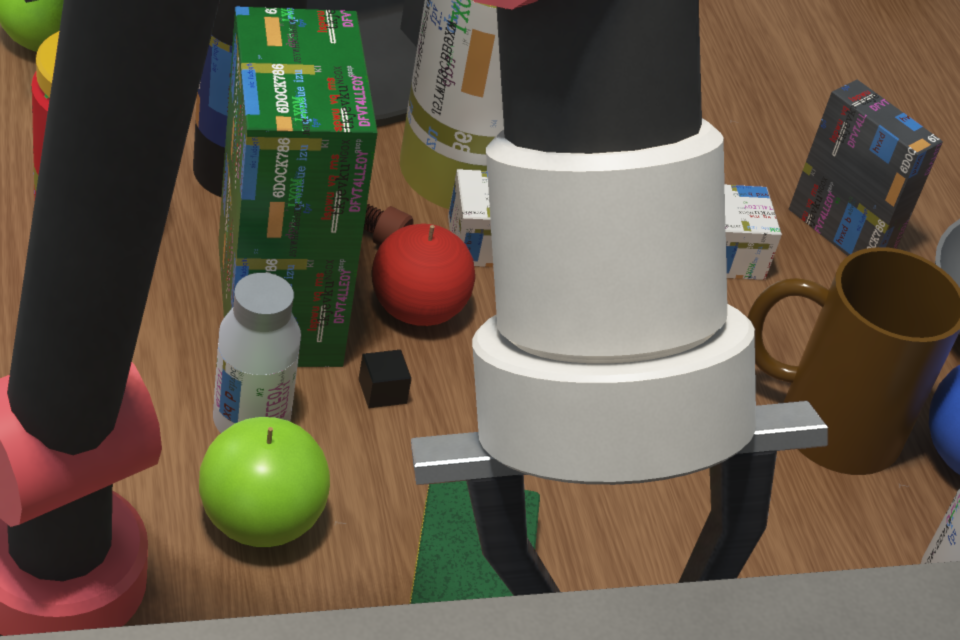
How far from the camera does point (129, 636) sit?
242 mm

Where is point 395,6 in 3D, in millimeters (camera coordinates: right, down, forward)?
(-59, -219, 1259)

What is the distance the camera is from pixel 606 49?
0.417 metres

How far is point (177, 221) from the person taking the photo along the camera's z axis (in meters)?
1.085

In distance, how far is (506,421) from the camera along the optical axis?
447 mm

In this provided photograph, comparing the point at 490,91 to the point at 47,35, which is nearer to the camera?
the point at 490,91

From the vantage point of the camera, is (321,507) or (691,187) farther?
(321,507)

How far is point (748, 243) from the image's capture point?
1106mm

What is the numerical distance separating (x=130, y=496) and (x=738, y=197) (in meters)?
0.424

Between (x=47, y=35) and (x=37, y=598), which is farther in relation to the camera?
(x=47, y=35)

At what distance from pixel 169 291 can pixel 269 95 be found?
0.595 feet

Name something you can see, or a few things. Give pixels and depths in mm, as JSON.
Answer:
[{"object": "mug", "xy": [864, 358], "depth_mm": 964}, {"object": "block", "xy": [384, 378], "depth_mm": 990}]

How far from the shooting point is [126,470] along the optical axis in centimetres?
80.7

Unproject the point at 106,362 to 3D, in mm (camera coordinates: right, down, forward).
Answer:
(-151, 17, 727)

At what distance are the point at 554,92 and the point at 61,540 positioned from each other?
1.575 ft

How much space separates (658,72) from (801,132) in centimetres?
84.7

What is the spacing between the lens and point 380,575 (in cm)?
92.3

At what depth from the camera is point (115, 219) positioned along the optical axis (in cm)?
64.4
